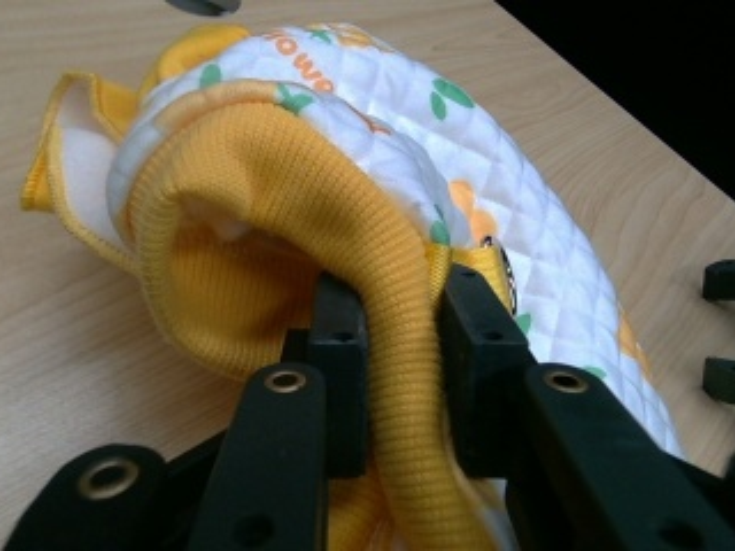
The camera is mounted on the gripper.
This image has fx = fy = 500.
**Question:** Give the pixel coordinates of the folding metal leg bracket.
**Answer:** Not in the image.

